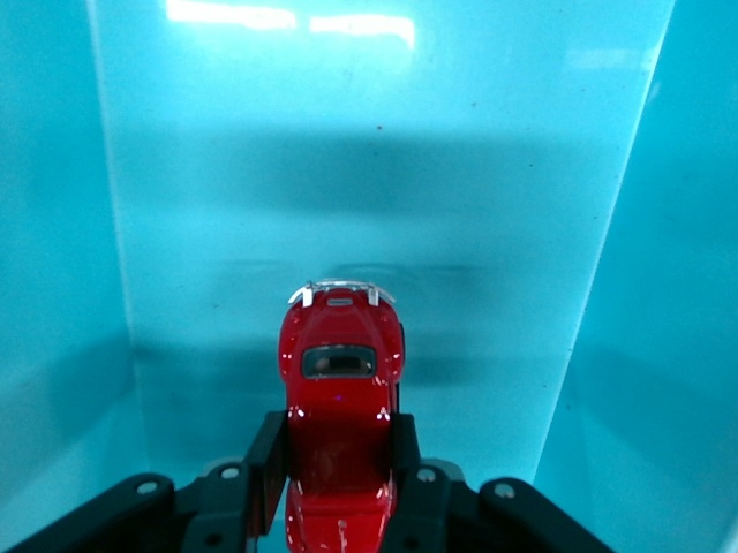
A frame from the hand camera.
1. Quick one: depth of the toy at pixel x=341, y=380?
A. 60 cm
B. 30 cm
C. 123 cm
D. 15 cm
D
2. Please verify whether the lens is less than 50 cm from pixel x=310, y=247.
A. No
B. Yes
B
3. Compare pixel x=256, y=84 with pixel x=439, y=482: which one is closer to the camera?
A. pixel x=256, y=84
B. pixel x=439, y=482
B
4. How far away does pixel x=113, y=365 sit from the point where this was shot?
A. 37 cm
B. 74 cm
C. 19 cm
C
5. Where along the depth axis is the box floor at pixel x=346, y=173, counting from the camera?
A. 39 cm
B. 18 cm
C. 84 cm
B
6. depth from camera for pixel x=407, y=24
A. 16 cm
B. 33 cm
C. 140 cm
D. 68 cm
A
